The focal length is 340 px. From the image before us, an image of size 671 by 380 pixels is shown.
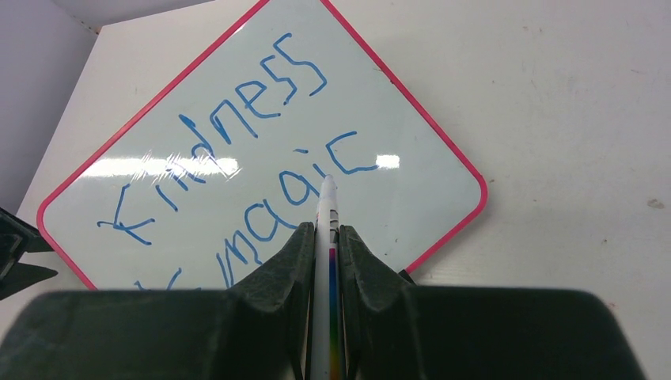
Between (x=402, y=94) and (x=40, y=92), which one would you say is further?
(x=40, y=92)

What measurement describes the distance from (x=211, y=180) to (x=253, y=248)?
0.074 metres

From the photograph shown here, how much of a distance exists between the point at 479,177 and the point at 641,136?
160mm

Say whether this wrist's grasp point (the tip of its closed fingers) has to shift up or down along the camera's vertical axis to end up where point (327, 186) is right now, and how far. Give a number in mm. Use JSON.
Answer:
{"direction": "up", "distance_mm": 20}

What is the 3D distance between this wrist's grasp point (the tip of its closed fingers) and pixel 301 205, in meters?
0.171

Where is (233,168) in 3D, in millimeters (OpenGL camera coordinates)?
(-93, 20, -319)

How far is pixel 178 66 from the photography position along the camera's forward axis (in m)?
0.612

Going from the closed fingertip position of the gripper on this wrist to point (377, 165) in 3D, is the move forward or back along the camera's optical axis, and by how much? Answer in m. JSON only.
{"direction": "forward", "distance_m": 0.166}

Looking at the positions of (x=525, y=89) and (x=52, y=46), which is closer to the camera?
(x=525, y=89)

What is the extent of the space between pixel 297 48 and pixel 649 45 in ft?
1.170

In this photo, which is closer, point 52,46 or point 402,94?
point 402,94

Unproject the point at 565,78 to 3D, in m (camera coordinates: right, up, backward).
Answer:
(0.248, 0.118, -0.363)

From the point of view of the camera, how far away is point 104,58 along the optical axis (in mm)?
714

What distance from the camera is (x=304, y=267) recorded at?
0.308ft

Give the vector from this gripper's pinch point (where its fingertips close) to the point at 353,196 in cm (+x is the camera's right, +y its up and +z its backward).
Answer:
(2.2, 1.2, -16.8)

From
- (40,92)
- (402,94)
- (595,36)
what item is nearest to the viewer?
(402,94)

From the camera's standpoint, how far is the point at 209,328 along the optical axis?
31 millimetres

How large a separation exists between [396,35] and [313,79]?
0.696ft

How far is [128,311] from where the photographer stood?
0.103 ft

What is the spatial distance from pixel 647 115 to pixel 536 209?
13.7 centimetres

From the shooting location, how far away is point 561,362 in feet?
0.095

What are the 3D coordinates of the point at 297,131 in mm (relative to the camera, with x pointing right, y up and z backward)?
(-33, 54, -316)

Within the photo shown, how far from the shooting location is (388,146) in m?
0.314

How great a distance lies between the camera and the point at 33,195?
0.623 metres

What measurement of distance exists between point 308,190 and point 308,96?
0.086 m

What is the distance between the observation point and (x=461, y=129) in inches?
15.05

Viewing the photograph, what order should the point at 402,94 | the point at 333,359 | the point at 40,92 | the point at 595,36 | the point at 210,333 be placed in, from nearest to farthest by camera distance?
the point at 210,333 → the point at 333,359 → the point at 402,94 → the point at 595,36 → the point at 40,92
